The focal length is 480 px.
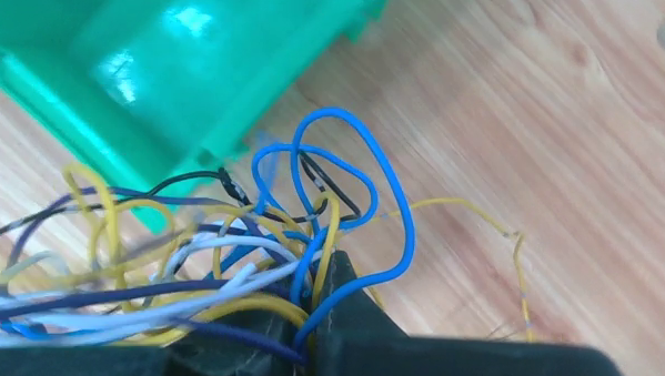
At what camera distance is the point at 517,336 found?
0.901ft

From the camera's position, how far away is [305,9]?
0.833 feet

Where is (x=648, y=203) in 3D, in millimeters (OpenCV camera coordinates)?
(177, 9, 267)

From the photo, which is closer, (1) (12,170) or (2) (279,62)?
(2) (279,62)

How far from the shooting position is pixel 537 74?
0.853 feet

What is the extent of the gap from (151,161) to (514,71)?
0.650 ft

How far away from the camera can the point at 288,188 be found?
0.872 ft

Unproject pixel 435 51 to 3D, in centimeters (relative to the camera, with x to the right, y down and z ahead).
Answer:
(5.5, -7.3, 25.9)

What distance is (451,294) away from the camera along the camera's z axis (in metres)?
0.27

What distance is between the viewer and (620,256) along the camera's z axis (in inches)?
10.63

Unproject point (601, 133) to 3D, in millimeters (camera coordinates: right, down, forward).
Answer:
(148, -30, 263)

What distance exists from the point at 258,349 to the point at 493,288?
0.23 metres

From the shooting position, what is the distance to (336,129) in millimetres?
264

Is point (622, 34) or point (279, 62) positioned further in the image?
point (622, 34)

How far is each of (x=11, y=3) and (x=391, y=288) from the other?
0.749 ft

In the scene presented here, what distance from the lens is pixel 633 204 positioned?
0.876ft

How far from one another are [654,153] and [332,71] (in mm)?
183

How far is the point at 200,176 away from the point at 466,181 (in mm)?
147

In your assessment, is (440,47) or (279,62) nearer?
(279,62)

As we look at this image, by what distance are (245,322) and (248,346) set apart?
0.042ft

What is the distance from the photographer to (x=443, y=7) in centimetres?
25.7
